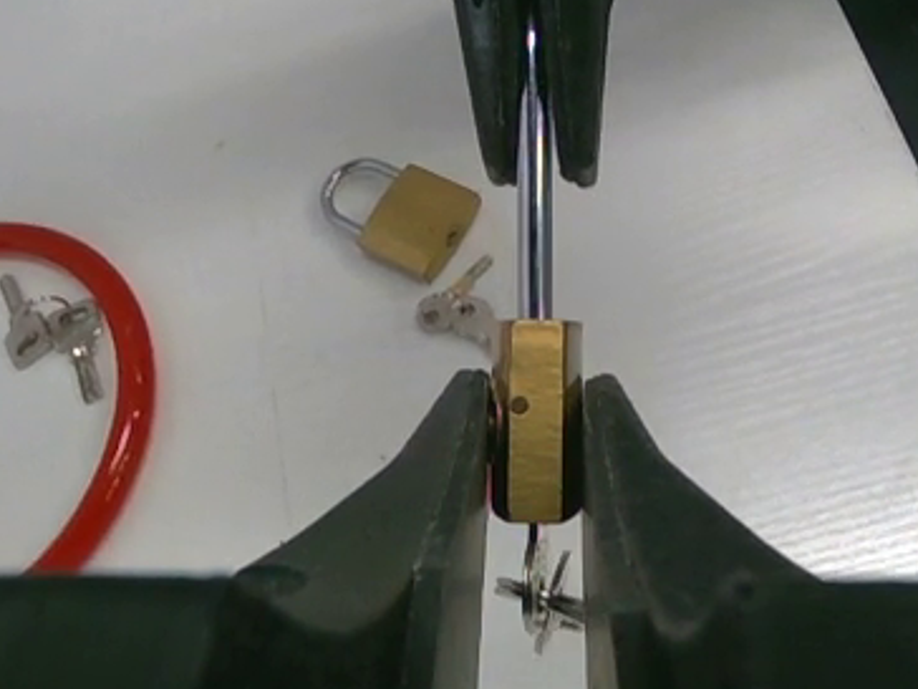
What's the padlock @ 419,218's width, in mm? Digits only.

37

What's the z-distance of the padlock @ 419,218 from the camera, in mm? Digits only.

348

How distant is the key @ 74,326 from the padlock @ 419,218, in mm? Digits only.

136

